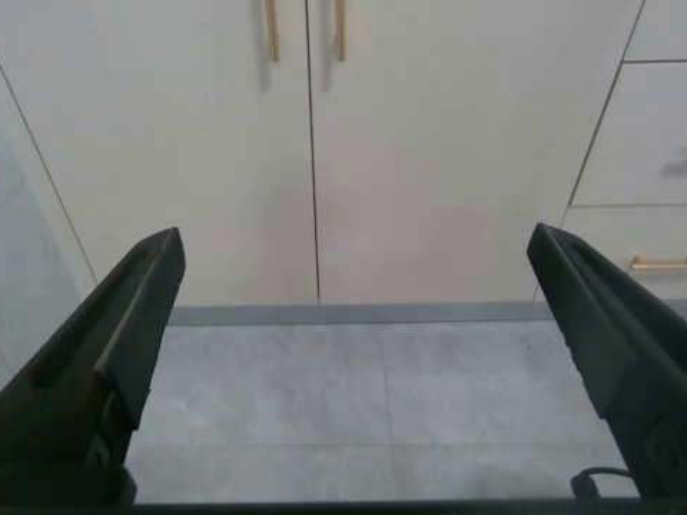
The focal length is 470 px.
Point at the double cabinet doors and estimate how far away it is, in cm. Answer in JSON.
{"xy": [298, 129], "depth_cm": 67.6}
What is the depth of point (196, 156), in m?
0.700
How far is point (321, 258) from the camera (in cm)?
84.5
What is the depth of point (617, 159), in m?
0.720
